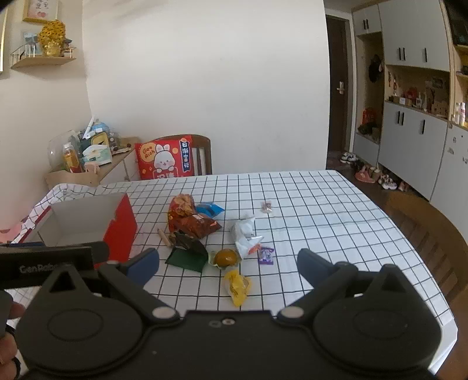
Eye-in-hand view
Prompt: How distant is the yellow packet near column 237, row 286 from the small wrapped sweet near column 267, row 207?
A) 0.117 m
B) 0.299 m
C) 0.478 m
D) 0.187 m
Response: B

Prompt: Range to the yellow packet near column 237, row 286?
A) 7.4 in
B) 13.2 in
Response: B

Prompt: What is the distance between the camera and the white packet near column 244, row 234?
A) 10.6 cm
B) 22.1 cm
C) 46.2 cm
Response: C

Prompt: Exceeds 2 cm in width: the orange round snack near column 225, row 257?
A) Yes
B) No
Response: A

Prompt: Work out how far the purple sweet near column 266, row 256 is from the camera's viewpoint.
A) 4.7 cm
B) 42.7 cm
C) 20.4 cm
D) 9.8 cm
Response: B

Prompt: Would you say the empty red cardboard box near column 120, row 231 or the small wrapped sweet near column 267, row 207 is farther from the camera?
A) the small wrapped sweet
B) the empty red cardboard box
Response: A

